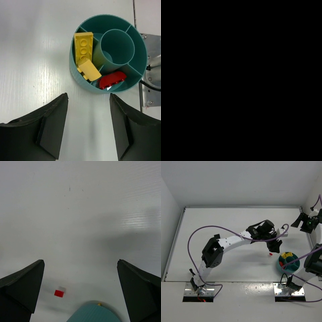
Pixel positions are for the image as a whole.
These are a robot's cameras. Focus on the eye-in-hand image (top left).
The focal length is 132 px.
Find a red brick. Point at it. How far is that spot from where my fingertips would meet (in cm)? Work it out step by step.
Where the fingertips would meet: at (88, 97), depth ≈ 14.9 cm
Red brick: at (112, 79), depth ≈ 26.7 cm
Forward = object depth - fingertip depth = 26.7 - 14.9 = 11.8 cm
Right of the fingertips ≈ 4.4 cm
Down from the fingertips ≈ -2.1 cm
Straight-line distance = sqrt(forward^2 + right^2 + down^2) = sqrt(11.8^2 + 4.4^2 + (-2.1)^2) = 12.8 cm
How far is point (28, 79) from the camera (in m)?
0.282
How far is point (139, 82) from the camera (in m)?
0.355
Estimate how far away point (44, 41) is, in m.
0.303
